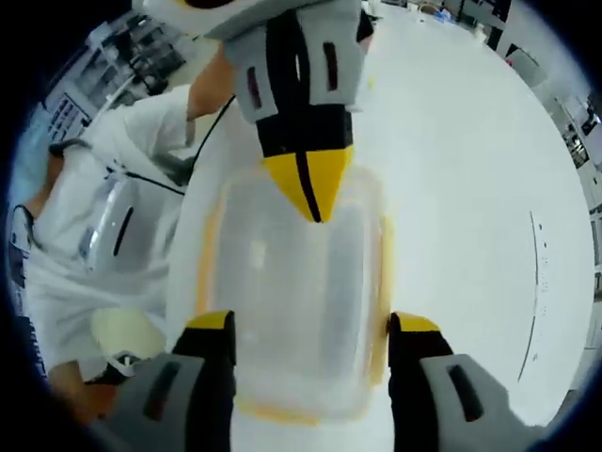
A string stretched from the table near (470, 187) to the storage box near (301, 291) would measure 9.6 in.
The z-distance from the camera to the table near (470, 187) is 7.5 in.
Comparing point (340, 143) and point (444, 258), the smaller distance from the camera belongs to point (340, 143).
